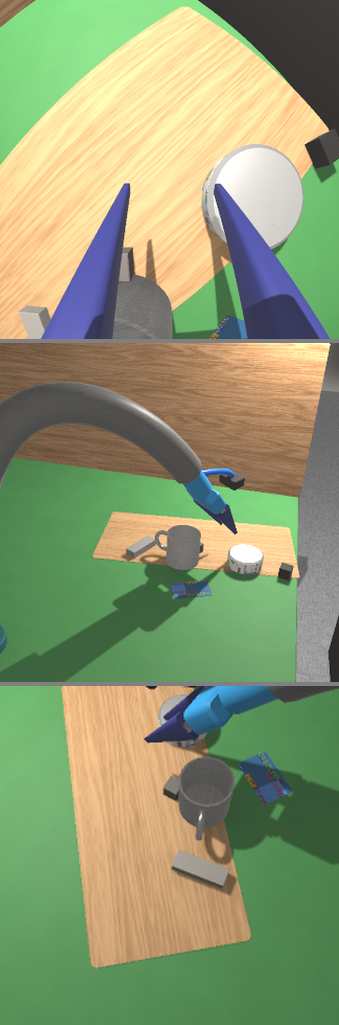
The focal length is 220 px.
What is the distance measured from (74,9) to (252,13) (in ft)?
1.26

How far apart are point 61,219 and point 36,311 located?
0.11m

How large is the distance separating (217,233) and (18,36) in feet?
1.16

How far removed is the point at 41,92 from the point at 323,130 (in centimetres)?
31.8

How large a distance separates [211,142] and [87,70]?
15.1 centimetres

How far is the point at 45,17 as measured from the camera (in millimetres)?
221

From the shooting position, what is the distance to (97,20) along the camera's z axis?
0.22m

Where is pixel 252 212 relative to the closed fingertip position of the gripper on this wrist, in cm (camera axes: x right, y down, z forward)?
(6.0, 2.1, 3.1)

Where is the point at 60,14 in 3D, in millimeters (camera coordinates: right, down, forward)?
(-146, -217, 221)

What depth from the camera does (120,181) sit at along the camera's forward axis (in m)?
0.19

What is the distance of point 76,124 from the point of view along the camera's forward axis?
7.74 inches

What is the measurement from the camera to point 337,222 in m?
0.18

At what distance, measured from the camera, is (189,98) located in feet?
0.66

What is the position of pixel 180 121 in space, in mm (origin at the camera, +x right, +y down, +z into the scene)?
(10, -44, 197)

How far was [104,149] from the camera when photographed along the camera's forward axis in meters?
0.19

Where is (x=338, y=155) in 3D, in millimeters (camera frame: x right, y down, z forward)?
(164, -13, 166)

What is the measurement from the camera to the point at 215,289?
0.18 meters

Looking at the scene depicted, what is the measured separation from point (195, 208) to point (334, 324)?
247 mm

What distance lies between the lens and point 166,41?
8.27 inches
